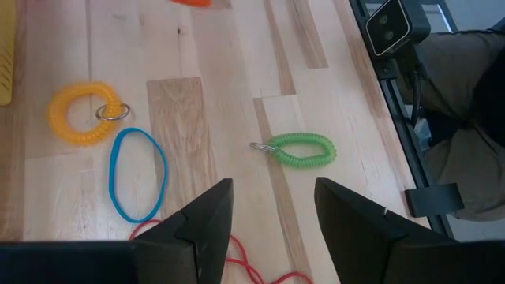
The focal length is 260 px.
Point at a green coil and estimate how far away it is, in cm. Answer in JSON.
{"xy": [316, 161], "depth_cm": 22.1}
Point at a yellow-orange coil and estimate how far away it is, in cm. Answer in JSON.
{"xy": [90, 137], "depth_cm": 19.2}
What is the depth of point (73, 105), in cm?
19.8
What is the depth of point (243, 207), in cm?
20.4
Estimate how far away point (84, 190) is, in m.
0.184
